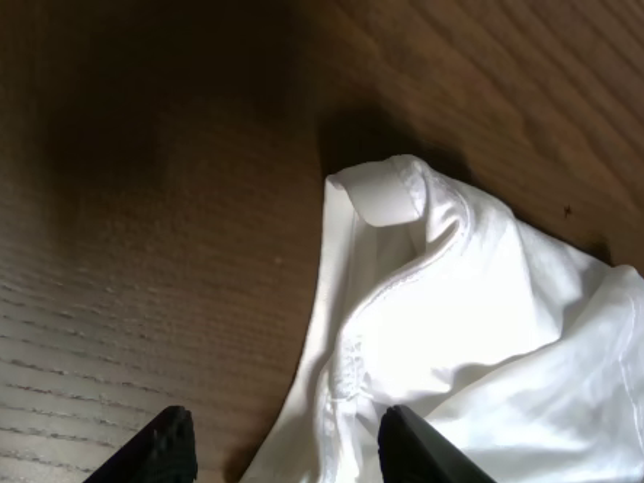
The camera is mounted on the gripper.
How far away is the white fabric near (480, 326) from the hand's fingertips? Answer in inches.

4

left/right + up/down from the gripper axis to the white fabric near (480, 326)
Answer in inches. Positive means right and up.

[3, -1]

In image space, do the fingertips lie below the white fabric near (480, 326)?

yes

